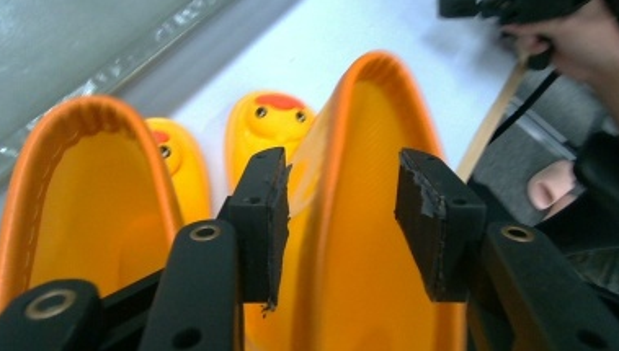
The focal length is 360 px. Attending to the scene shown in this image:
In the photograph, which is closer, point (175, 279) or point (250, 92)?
point (175, 279)

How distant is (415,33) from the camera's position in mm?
398

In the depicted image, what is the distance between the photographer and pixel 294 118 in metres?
0.279

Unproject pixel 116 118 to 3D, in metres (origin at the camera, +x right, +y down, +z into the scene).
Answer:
(-0.058, -0.017, 0.109)

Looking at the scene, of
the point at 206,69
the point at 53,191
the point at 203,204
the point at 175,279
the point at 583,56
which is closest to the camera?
the point at 175,279

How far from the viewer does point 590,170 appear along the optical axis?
0.402 m

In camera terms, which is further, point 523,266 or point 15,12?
point 15,12

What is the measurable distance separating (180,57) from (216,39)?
38 mm

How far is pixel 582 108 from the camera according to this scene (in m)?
1.384

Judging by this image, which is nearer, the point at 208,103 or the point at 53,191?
the point at 53,191

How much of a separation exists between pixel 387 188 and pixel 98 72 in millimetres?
257

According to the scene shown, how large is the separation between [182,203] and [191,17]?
18.7 centimetres

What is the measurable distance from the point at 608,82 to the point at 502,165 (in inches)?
35.87

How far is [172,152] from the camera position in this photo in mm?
245

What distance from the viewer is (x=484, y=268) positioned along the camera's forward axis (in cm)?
7.5

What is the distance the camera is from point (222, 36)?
0.334 meters

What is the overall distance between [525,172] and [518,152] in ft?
0.242

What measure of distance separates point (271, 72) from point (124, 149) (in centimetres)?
23.4

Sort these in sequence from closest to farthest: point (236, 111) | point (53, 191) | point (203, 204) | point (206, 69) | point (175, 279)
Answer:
1. point (175, 279)
2. point (53, 191)
3. point (203, 204)
4. point (236, 111)
5. point (206, 69)

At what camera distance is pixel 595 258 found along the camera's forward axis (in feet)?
3.892

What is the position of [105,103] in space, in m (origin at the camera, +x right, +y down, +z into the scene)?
(-0.060, -0.021, 0.105)

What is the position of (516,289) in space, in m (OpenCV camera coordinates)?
(0.035, 0.020, 0.059)

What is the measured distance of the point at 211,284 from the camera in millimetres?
61
